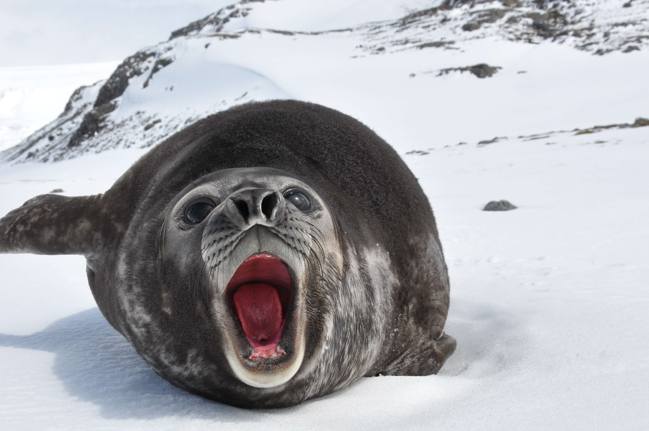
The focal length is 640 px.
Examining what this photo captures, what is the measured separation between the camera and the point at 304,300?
225 centimetres

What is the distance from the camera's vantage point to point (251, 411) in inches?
95.7

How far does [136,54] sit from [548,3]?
27.3 m

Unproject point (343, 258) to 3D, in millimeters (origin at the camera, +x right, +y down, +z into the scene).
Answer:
(77, 173, 2586)

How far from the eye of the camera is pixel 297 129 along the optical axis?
3.51m

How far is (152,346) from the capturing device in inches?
106

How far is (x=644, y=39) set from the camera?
31921mm

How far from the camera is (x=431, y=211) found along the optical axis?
3.76 meters

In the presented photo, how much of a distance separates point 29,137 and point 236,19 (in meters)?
21.7

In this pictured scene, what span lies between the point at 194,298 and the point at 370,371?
0.94 metres

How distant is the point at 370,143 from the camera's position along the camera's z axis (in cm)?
367

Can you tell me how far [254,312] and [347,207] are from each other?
0.91 meters

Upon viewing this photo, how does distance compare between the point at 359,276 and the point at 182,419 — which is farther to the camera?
the point at 359,276

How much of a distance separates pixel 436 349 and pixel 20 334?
7.11ft

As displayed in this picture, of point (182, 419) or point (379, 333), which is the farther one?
point (379, 333)

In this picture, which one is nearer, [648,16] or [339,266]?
[339,266]

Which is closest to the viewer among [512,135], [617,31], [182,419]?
[182,419]

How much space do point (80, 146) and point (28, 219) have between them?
3464cm

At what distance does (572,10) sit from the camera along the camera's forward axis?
1528 inches

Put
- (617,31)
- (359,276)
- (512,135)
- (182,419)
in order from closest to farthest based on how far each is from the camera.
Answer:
(182,419), (359,276), (512,135), (617,31)

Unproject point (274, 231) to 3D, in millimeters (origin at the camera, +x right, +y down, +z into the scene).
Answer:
(-167, 55, 2156)

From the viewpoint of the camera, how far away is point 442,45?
36.0 meters

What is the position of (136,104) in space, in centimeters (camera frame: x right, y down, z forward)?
(-1061, -625, 3622)
